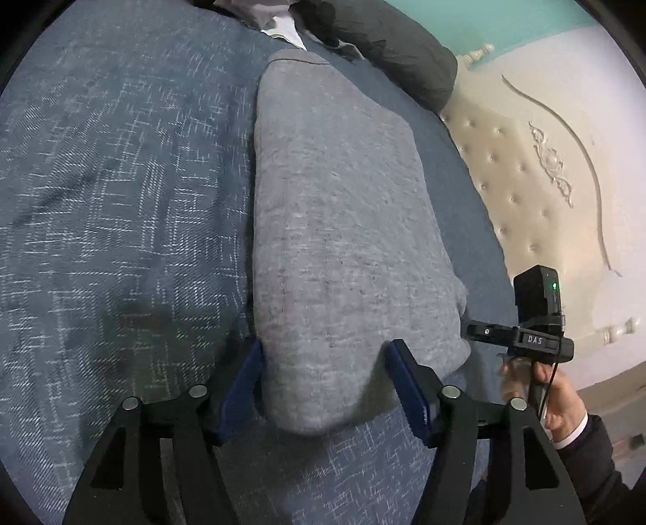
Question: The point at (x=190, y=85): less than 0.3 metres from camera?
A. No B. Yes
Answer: B

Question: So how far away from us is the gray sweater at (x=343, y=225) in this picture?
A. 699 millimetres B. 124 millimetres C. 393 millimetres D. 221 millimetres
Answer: B

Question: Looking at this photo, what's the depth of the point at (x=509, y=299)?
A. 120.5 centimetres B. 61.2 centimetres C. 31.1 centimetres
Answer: B

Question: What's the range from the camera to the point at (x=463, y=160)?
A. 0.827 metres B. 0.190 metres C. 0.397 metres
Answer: A

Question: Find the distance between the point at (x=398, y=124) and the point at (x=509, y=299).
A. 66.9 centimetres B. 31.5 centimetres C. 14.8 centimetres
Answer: A

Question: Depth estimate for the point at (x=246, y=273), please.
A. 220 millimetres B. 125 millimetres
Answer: B

